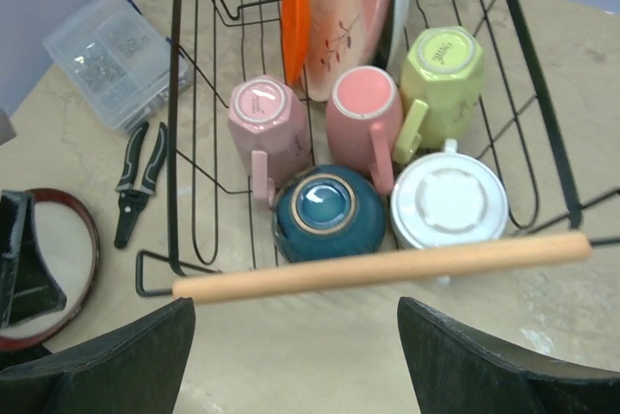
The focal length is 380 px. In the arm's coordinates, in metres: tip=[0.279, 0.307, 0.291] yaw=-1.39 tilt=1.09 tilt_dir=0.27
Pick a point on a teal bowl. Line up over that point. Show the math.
Teal bowl: pixel (327, 226)
Where the gripper would land: (340, 331)
Gap right in the image: about -0.001 m
Gap up in the image: about 0.089 m
Image right, in the arm's axes = (cos(yaw), sin(yaw)) = (cos(-1.39), sin(-1.39)) = (0.180, -0.984)
Image up, in the arm's axes = (-sin(yaw), cos(yaw)) = (0.984, 0.180)
Move = gap right * image right + gap up * image up = -0.001 * (0.180, -0.984) + 0.089 * (0.984, 0.180) = (0.087, 0.017) m
Goal = tip + move = (0.279, 0.307) + (0.087, 0.017) = (0.366, 0.324) m
Length of the move = sqrt(0.087^2 + 0.017^2) = 0.089 m
Already lined up (within 0.02 m)? 0.089 >= 0.02, so no
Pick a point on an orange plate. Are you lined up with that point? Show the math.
Orange plate: pixel (297, 29)
Where the gripper would land: (340, 331)
Gap right in the image: about -0.024 m
Gap up in the image: about 0.299 m
Image right, in the arm's axes = (cos(yaw), sin(yaw)) = (cos(-1.39), sin(-1.39)) = (0.180, -0.984)
Image up, in the arm's axes = (-sin(yaw), cos(yaw)) = (0.984, 0.180)
Move = gap right * image right + gap up * image up = -0.024 * (0.180, -0.984) + 0.299 * (0.984, 0.180) = (0.290, 0.077) m
Goal = tip + move = (0.279, 0.307) + (0.290, 0.077) = (0.569, 0.384) m
Length of the move = sqrt(0.290^2 + 0.077^2) = 0.300 m
Lined up (within 0.02 m)? 0.300 >= 0.02, so no
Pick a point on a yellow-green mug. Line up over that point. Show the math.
Yellow-green mug: pixel (442, 77)
Where the gripper would land: (340, 331)
Gap right in the image: about 0.107 m
Gap up in the image: about 0.202 m
Image right, in the arm's axes = (cos(yaw), sin(yaw)) = (cos(-1.39), sin(-1.39)) = (0.180, -0.984)
Image up, in the arm's axes = (-sin(yaw), cos(yaw)) = (0.984, 0.180)
Move = gap right * image right + gap up * image up = 0.107 * (0.180, -0.984) + 0.202 * (0.984, 0.180) = (0.218, -0.069) m
Goal = tip + move = (0.279, 0.307) + (0.218, -0.069) = (0.497, 0.238) m
Length of the move = sqrt(0.218^2 + (-0.069)^2) = 0.229 m
Already lined up (within 0.02 m)? 0.229 >= 0.02, so no
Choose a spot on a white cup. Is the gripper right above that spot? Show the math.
White cup: pixel (449, 204)
Where the gripper would land: (340, 331)
Gap right in the image: about 0.112 m
Gap up in the image: about 0.107 m
Image right, in the arm's axes = (cos(yaw), sin(yaw)) = (cos(-1.39), sin(-1.39)) = (0.180, -0.984)
Image up, in the arm's axes = (-sin(yaw), cos(yaw)) = (0.984, 0.180)
Move = gap right * image right + gap up * image up = 0.112 * (0.180, -0.984) + 0.107 * (0.984, 0.180) = (0.125, -0.091) m
Goal = tip + move = (0.279, 0.307) + (0.125, -0.091) = (0.404, 0.216) m
Length of the move = sqrt(0.125^2 + (-0.091)^2) = 0.155 m
Lined up (within 0.02 m)? 0.155 >= 0.02, so no
